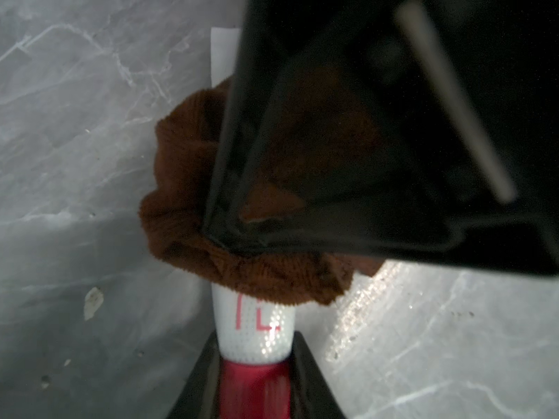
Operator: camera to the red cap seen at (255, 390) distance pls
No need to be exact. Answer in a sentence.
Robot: In camera coordinates, the red cap seen at (255, 390) has a depth of 8 cm.
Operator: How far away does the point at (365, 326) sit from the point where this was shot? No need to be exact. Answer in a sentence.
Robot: In camera coordinates, the point at (365, 326) has a depth of 11 cm.
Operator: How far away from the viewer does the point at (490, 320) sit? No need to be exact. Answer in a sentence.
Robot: From the look of it, the point at (490, 320) is 11 cm from the camera.
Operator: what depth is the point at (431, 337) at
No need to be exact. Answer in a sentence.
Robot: Looking through the camera, the point at (431, 337) is about 11 cm away.
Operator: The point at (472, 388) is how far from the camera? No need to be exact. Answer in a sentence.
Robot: The picture puts the point at (472, 388) at a depth of 11 cm.
